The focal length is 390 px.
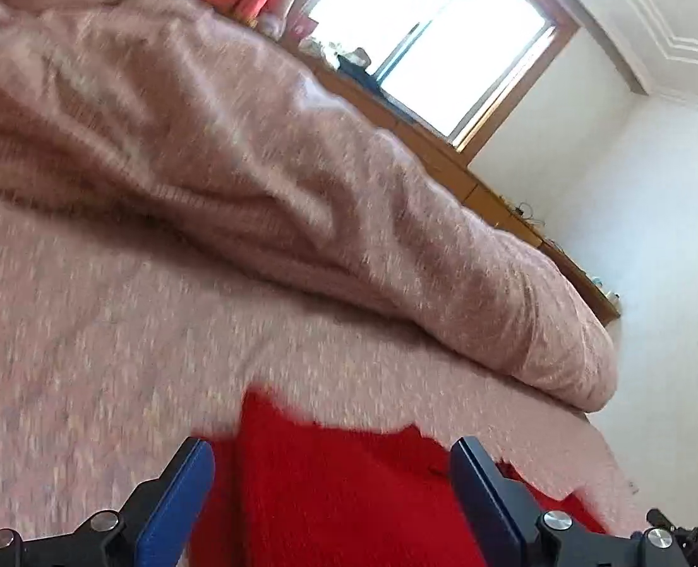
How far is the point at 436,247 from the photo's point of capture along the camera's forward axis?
16.40 inches

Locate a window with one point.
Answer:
(434, 43)

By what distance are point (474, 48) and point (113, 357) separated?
2.919 meters

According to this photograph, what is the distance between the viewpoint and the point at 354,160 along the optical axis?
0.359 m

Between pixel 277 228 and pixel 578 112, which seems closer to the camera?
pixel 277 228

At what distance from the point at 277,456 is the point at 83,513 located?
11.8 centimetres

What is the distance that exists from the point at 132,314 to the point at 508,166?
281.9 cm

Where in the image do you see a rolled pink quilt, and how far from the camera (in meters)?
[219, 169], 0.295 meters

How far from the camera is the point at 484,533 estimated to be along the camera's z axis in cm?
7.4

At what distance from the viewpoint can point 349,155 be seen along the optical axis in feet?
1.173

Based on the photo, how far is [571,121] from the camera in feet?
7.892

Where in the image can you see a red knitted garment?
[364,561]

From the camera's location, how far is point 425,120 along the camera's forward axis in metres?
2.534

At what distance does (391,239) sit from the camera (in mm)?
398

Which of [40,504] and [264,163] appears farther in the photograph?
[264,163]

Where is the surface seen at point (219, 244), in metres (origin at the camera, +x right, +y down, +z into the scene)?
(-0.120, -0.039, 0.349)

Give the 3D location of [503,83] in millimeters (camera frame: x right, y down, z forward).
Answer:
(1103, -1482, 2391)

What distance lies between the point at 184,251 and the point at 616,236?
8.320 feet

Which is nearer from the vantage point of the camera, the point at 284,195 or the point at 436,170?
the point at 284,195

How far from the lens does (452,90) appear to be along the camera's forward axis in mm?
2451
